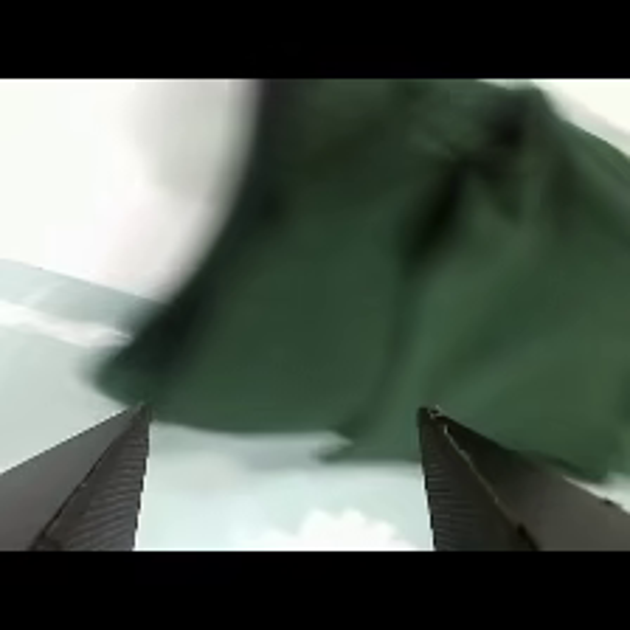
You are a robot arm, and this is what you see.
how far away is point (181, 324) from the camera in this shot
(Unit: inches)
about 10.1 inches
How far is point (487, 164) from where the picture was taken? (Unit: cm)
about 29.1 centimetres
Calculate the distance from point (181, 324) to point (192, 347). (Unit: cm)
about 1.0 centimetres
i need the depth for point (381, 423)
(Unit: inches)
about 12.0 inches
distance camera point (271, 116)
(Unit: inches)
about 9.8 inches
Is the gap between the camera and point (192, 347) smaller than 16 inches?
yep
